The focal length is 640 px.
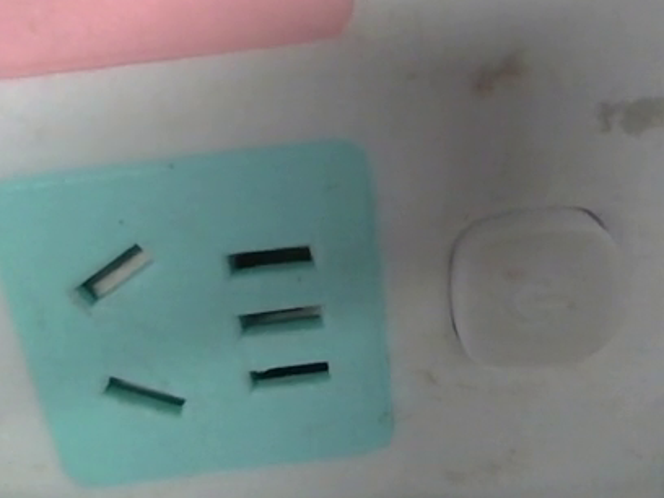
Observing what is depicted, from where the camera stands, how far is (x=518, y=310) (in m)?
0.060

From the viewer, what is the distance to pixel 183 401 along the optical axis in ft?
0.212

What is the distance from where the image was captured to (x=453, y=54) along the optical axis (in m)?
0.050

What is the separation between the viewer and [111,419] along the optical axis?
64 mm

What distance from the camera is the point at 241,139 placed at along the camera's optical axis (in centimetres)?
5.2

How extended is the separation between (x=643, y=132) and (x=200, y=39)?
0.124ft

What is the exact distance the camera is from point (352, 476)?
2.71 inches

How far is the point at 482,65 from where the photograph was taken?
0.166 feet

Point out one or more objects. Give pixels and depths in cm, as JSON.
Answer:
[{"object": "socket", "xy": [534, 106], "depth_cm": 5.2}]

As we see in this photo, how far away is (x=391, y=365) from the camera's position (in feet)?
0.207

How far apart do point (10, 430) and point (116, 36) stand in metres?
0.041

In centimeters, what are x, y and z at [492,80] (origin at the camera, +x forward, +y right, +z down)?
(5.1, 1.3, -1.4)

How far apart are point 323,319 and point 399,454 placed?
0.018 meters

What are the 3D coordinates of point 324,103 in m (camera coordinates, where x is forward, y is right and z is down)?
(0.051, -0.001, -0.012)
